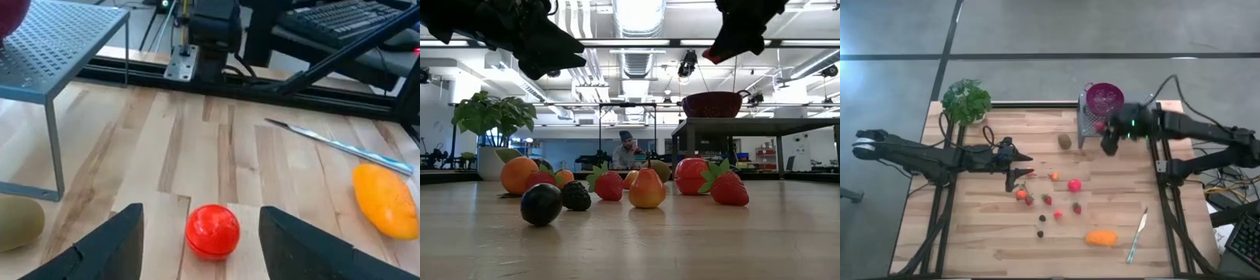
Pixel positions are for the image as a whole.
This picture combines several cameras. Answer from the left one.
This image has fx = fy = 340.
**How far must the fingertips go to be at the pink-red ball at (211, 230)?**
215 mm

